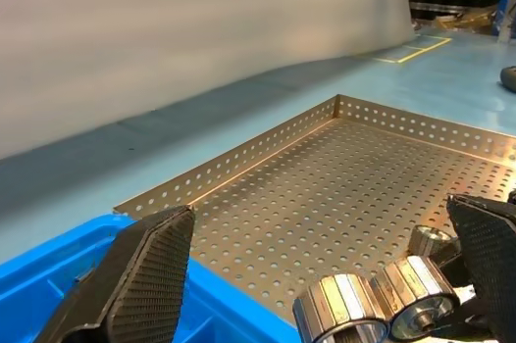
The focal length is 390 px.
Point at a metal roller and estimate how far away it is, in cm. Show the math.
Location: (338, 317)
Edge pixels: (299, 332), (379, 306)
Size in the image = sqrt((379 - 299)**2 + (332 - 306)**2) = 84 px
Actual size ~ 3.3 cm
Depth = focal length * actual size / size in the image = 390 * 3.3 / 84 = 15.3 cm
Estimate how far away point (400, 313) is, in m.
0.16
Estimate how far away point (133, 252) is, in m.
0.07
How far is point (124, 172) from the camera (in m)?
0.47
